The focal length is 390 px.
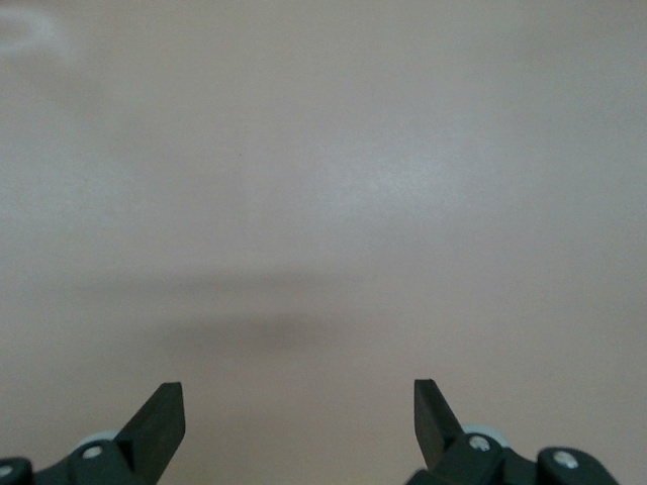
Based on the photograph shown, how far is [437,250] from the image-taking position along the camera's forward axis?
614 millimetres

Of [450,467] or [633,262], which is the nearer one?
[450,467]

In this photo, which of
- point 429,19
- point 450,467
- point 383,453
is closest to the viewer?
point 450,467

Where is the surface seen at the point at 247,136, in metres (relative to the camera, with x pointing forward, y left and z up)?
(0.611, 0.123, 0.168)

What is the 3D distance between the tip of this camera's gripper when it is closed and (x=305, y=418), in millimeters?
523

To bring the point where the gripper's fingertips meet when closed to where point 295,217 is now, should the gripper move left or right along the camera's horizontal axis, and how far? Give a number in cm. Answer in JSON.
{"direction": "left", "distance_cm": 3.7}

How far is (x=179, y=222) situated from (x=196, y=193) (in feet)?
0.18

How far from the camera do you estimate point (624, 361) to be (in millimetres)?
615

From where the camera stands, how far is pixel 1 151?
62.3 cm

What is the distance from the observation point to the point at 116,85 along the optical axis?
612mm

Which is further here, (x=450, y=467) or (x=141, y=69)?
(x=141, y=69)

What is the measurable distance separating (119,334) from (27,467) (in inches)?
23.70

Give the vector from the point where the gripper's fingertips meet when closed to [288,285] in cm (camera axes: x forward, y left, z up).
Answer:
(46.0, 4.9, -0.6)

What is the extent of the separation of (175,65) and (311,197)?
0.30 m

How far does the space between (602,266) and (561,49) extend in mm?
340

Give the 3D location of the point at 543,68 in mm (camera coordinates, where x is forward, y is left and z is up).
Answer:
(591, -332, 269)

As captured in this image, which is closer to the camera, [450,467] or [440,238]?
[450,467]

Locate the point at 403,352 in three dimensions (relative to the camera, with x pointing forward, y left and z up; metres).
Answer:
(0.625, -0.124, -0.173)

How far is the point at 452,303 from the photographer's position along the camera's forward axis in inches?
24.33

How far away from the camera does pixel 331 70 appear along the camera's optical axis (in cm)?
60.1

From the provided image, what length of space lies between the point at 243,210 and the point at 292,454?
40.6 centimetres

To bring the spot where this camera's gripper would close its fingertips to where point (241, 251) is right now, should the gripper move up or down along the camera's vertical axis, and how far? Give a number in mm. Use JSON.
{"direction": "up", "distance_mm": 49}

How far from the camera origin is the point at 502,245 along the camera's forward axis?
61.0 centimetres

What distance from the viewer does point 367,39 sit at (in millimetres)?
597

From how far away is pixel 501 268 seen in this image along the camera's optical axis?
0.61m

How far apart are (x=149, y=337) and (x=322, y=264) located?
30.9cm

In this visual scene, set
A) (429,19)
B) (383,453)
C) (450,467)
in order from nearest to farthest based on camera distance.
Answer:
(450,467)
(429,19)
(383,453)
